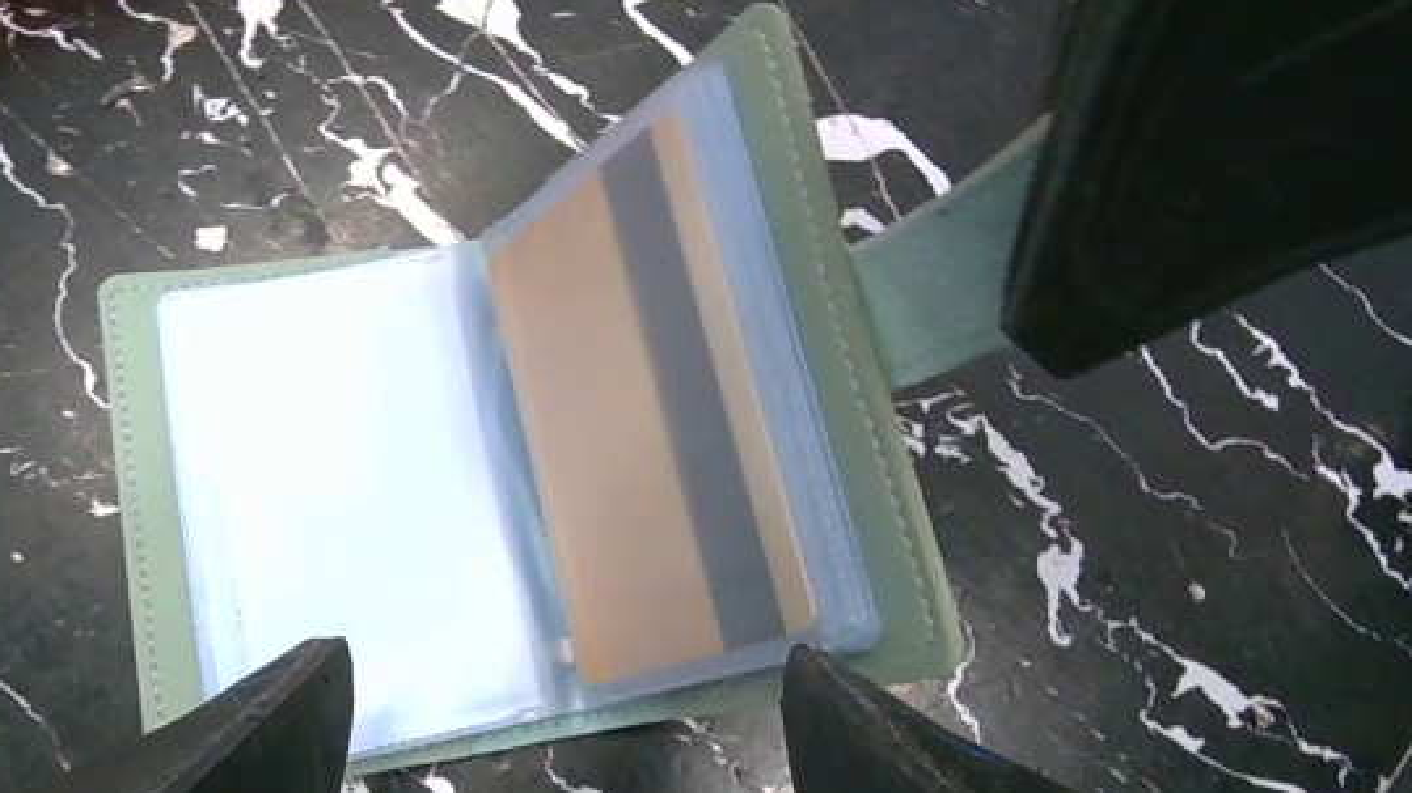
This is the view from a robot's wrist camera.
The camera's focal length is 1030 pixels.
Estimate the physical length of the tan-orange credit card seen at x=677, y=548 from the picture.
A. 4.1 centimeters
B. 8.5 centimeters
B
